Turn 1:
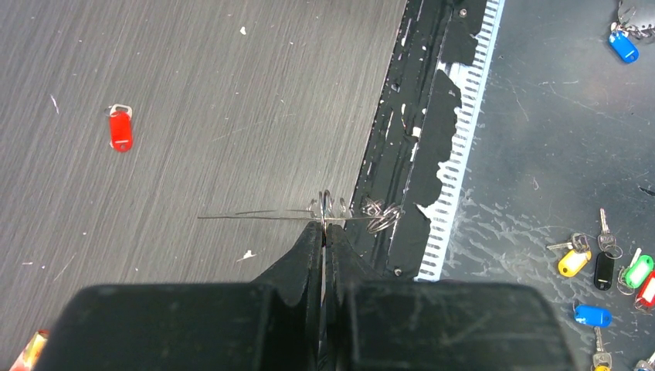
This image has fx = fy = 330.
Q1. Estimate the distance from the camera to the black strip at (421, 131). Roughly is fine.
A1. About 42 cm.

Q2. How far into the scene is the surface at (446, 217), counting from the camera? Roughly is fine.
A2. About 41 cm.

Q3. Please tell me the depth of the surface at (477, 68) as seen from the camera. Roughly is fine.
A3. About 44 cm.

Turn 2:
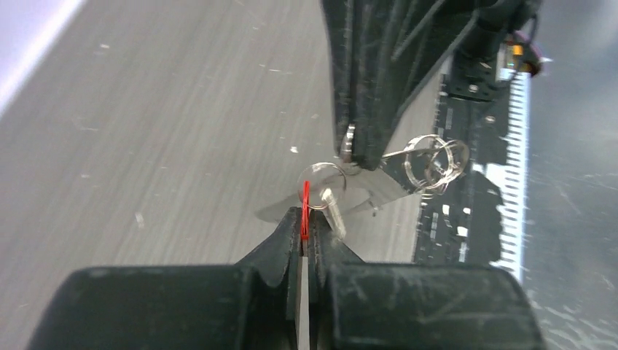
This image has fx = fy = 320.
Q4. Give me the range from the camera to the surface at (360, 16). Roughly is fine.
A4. About 9 cm.

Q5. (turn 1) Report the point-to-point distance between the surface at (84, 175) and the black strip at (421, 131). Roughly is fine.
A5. About 41 cm.

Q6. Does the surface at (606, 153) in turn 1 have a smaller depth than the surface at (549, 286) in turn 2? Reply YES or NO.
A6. NO.

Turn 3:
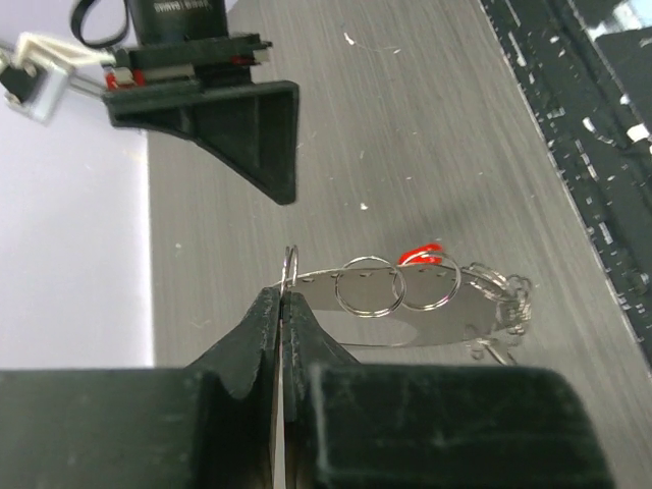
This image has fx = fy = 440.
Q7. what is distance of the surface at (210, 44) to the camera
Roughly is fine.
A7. About 24 cm.

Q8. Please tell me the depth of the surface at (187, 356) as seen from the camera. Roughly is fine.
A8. About 71 cm.

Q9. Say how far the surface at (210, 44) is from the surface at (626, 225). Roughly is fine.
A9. About 32 cm.

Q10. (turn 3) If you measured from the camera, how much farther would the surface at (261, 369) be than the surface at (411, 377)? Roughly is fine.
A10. About 5 cm.

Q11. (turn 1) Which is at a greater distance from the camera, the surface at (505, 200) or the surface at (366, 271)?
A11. The surface at (505, 200).

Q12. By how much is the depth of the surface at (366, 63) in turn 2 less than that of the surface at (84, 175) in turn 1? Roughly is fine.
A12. 29 cm.

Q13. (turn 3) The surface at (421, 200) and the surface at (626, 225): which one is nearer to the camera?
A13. The surface at (626, 225).

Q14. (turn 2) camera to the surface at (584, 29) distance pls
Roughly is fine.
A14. About 51 cm.

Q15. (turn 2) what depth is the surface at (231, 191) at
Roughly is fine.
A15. About 45 cm.

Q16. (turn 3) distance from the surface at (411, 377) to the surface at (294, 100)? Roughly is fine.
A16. About 23 cm.

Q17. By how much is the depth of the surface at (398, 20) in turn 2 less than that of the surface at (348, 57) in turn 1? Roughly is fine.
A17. 34 cm.

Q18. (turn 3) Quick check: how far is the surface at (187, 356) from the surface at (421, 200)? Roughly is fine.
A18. About 47 cm.

